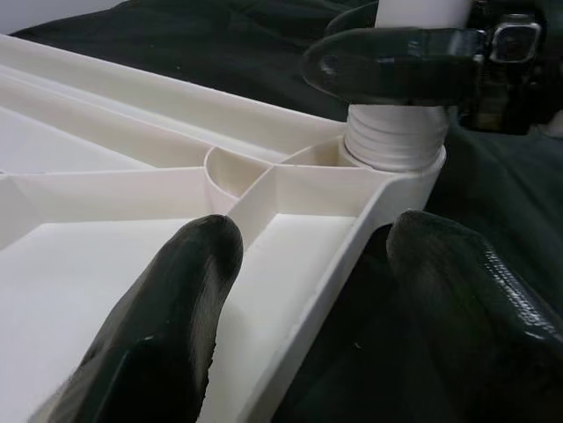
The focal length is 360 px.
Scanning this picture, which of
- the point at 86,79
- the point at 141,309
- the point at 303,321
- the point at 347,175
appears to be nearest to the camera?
the point at 141,309

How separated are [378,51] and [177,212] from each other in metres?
0.115

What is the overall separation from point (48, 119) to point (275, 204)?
0.195 m

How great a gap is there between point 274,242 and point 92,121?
0.155m

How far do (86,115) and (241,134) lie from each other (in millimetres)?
106

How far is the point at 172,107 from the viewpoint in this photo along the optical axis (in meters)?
0.221

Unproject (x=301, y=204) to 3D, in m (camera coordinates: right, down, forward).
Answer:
(0.007, -0.003, 0.169)

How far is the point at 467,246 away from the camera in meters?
0.072

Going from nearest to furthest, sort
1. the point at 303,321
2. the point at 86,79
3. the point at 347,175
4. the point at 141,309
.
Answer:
the point at 141,309, the point at 303,321, the point at 347,175, the point at 86,79

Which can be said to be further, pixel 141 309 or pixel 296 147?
pixel 296 147

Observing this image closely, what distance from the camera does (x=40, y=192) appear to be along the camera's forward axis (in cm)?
16.9

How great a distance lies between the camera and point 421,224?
8.7cm

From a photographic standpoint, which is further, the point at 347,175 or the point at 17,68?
the point at 17,68

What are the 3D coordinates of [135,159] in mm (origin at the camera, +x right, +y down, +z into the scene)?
(-94, -31, 221)

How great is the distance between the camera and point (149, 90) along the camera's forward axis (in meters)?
0.223

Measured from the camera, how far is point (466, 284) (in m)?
0.065

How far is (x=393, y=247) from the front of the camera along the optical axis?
0.097m

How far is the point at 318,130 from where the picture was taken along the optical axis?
0.182m

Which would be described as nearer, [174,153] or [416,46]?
[416,46]

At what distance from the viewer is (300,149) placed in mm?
191

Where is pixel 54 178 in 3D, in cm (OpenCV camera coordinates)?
(-10.8, -1.5, 16.4)

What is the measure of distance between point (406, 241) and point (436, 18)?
77 millimetres

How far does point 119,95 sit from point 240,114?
0.323 ft
